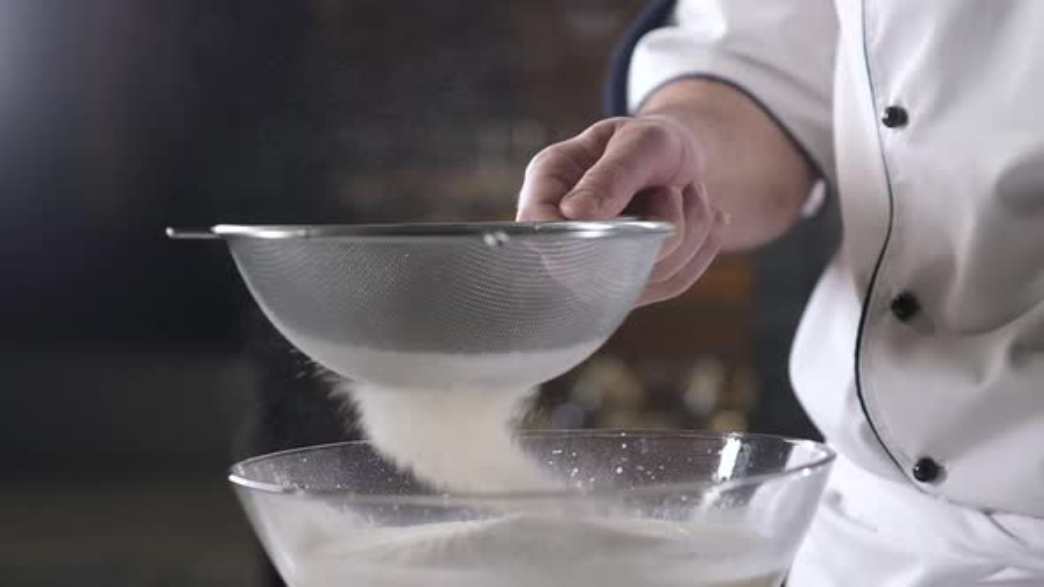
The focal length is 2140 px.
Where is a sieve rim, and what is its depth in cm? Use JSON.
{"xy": [448, 230], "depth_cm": 92.4}
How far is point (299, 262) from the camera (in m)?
0.969
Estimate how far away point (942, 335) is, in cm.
118.3
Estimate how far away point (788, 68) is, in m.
1.337
